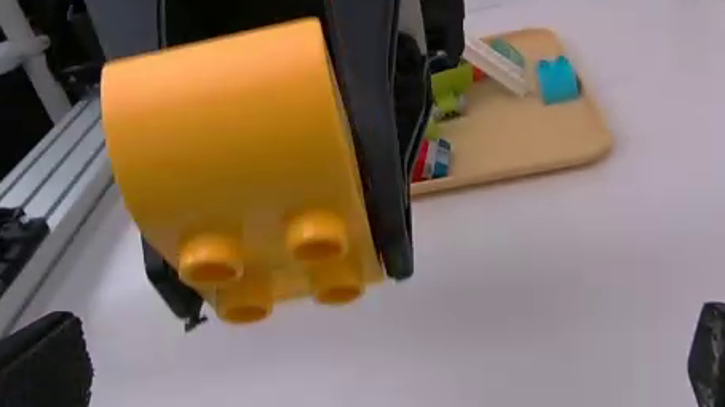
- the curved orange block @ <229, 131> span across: 0.034 metres
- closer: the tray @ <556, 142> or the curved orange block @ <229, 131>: the curved orange block
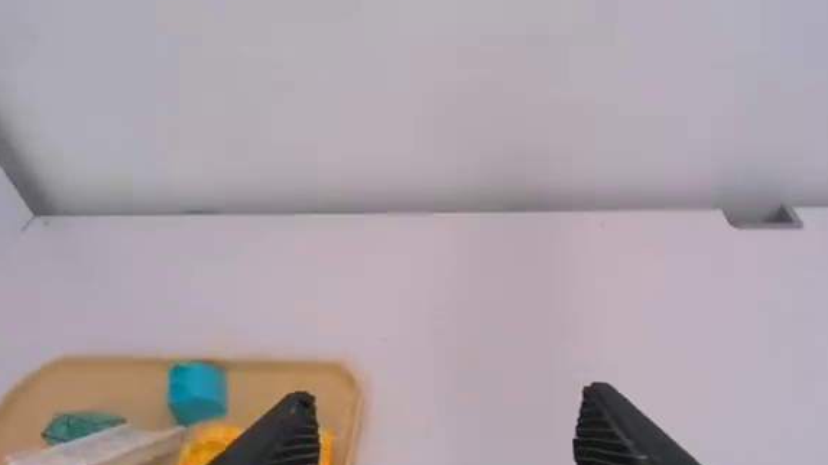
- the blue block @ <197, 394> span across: 0.040 metres
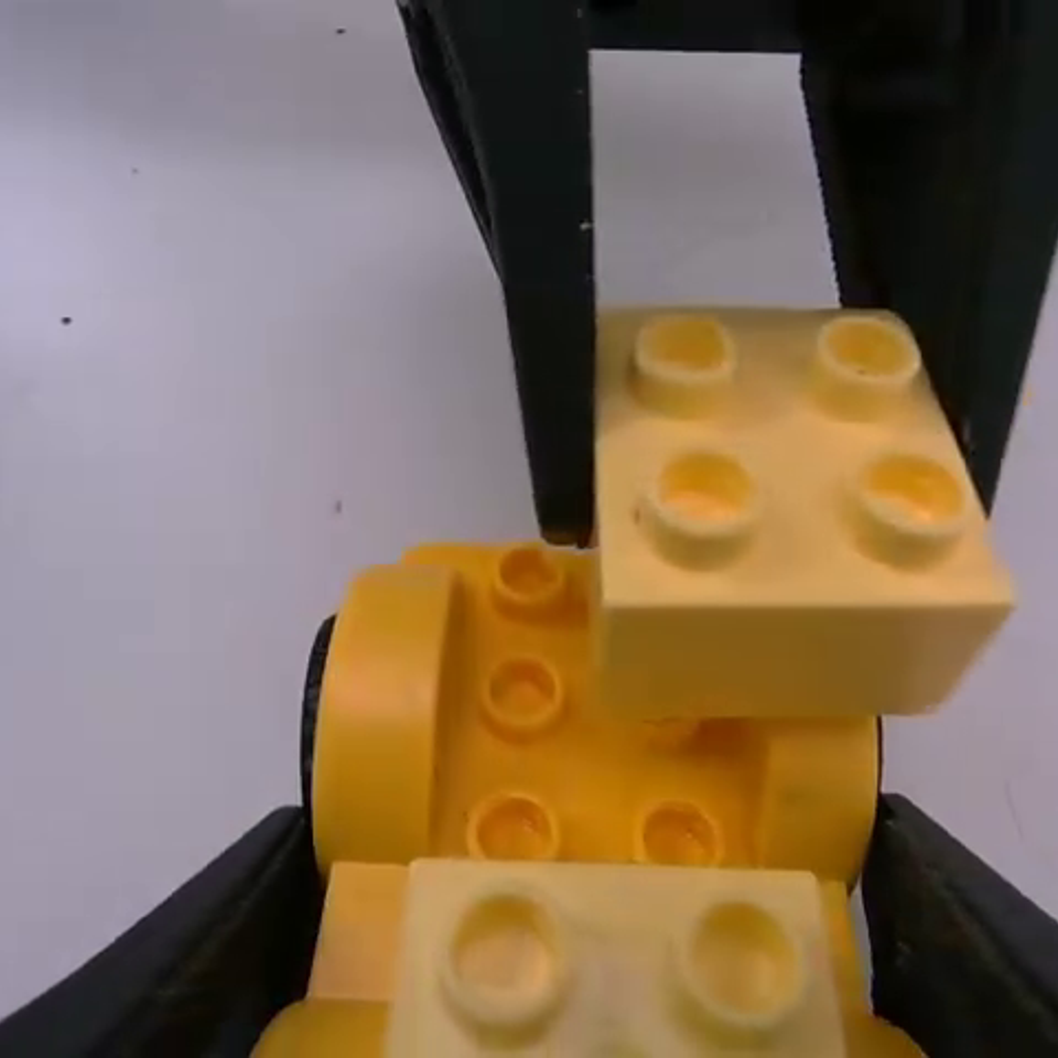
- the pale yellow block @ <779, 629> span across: 0.032 metres
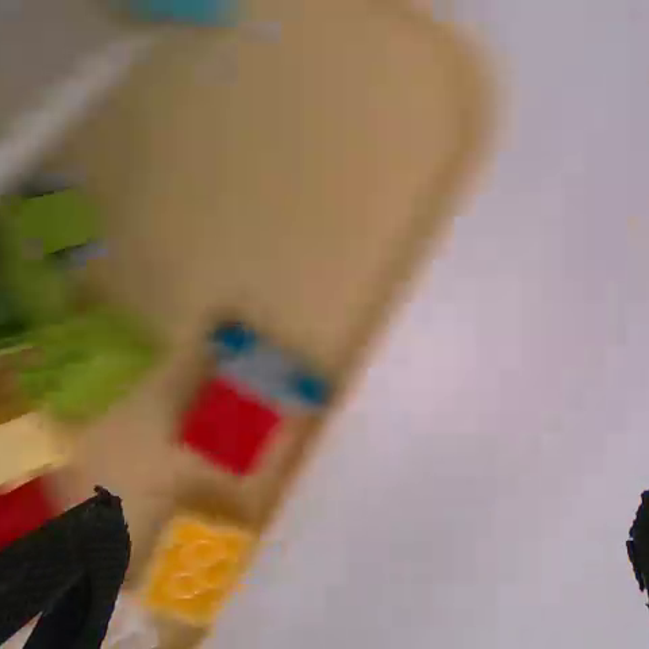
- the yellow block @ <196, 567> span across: 0.040 metres
